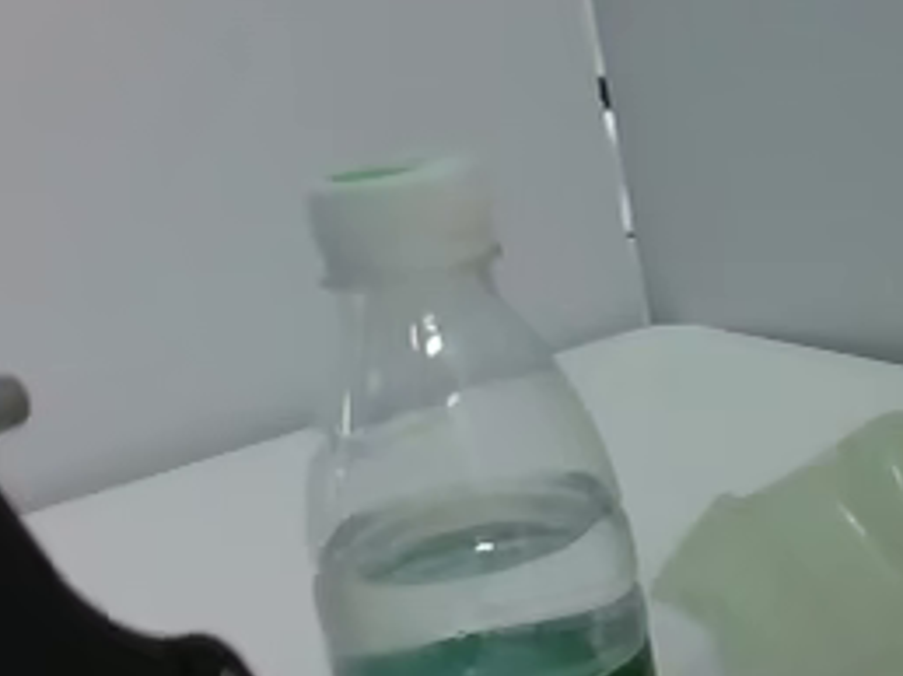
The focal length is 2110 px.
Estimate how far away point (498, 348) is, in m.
0.39
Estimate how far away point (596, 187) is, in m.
1.01
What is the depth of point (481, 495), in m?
0.38
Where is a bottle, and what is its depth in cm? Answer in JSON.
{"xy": [470, 537], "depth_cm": 38.0}
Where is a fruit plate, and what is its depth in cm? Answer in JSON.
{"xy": [859, 590], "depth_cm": 57.0}
